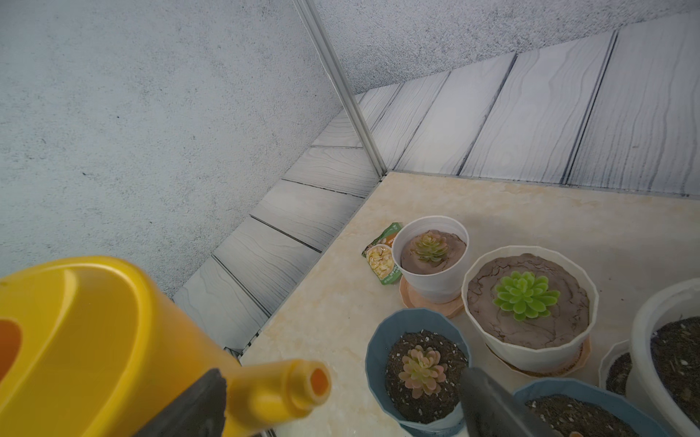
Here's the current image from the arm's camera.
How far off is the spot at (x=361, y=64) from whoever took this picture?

0.684 meters

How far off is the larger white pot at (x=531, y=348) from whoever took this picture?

0.282 meters

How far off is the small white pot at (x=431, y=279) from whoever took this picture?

0.402 meters

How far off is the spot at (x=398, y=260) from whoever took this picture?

0.457 meters

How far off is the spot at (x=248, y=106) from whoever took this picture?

0.608 meters

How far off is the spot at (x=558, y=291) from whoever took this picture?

0.291 meters

